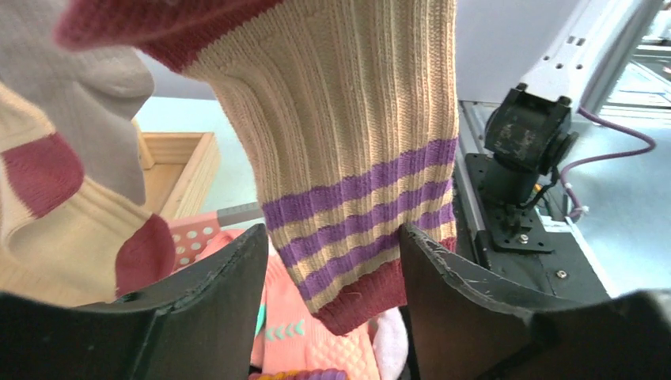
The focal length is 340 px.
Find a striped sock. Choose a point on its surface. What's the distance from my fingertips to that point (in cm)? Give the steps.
Where the fingertips would meet: at (333, 231), depth ≈ 14.9 cm
Striped sock: at (77, 235), depth ≈ 23.2 cm
Ahead = object depth - fingertip depth = 23.2 - 14.9 = 8.3 cm
Right of the fingertips ≈ -17.8 cm
Down from the fingertips ≈ 1.3 cm
Distance = √(ahead² + right² + down²) = √(8.3² + (-17.8)² + 1.3²) = 19.7 cm
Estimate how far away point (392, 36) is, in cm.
9.7
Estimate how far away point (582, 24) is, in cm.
36.0
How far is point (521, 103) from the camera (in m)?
0.378
